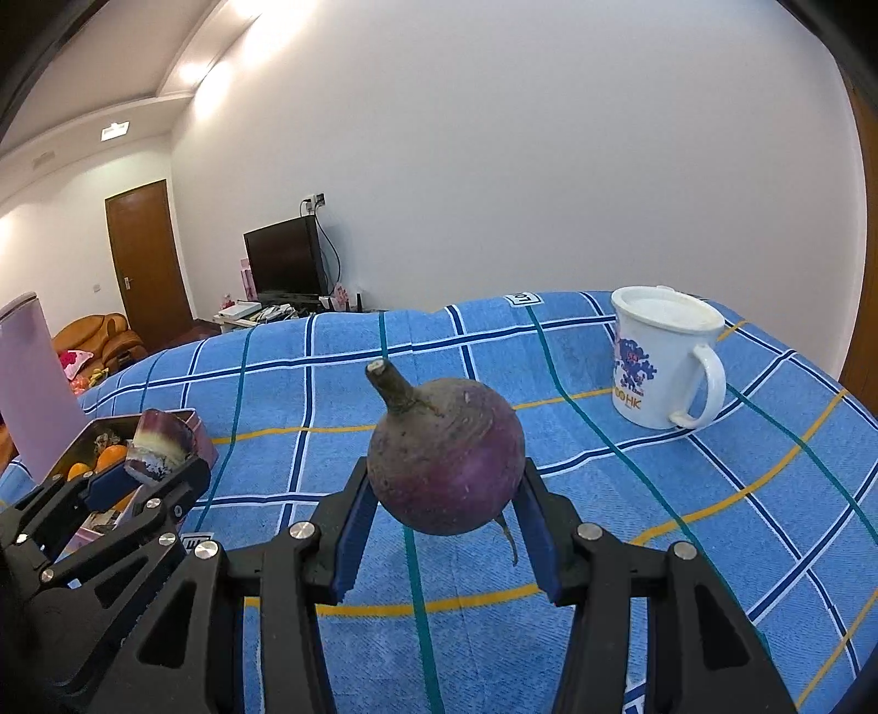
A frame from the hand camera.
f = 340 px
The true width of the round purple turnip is 0.046 m.
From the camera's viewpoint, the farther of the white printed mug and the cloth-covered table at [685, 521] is the white printed mug.
